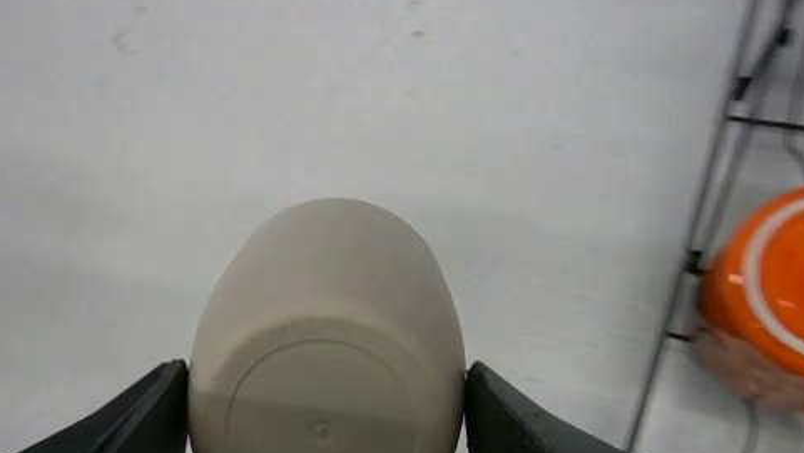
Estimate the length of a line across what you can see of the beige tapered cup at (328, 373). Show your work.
Real span: about 5.6 cm
Endpoints: (191, 373), (463, 373)
Apparent span = 463 - 191 = 272 px
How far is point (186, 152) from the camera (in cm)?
51.1
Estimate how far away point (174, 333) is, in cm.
47.7
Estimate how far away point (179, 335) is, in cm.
47.5
